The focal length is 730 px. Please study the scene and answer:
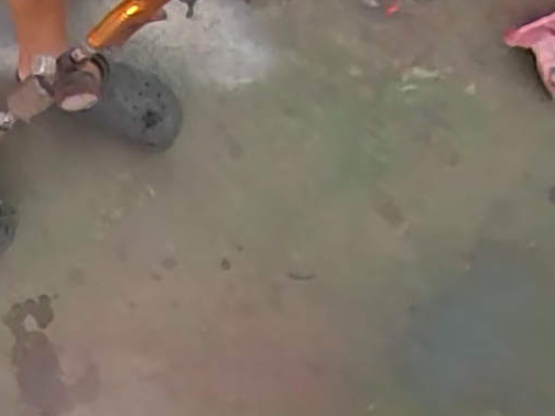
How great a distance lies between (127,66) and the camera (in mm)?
1149

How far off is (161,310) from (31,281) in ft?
0.667

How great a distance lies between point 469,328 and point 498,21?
1.807 feet

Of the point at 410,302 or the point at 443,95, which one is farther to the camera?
the point at 443,95

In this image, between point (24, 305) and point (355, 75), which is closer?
point (24, 305)

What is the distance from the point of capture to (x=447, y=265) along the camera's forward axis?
43.86 inches

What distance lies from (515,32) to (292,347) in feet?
2.124

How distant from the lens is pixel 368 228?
3.699ft

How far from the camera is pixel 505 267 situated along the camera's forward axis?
3.635 feet

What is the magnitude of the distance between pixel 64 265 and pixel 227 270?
248 millimetres

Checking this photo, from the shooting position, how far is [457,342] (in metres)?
1.080

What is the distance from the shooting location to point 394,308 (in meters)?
1.090

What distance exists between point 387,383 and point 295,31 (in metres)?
0.593

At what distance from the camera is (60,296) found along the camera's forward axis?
109.1 cm

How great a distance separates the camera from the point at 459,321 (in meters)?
1.083

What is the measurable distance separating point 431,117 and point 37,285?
2.212 ft

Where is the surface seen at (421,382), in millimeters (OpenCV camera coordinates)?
(205, 249, 1073)

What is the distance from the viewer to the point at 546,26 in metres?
1.237

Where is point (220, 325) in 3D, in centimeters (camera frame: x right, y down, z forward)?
(-8.4, 17.2, 108.6)

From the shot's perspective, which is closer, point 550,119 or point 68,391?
point 68,391

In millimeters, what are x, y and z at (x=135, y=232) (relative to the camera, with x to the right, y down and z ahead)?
(-218, 38, 1121)
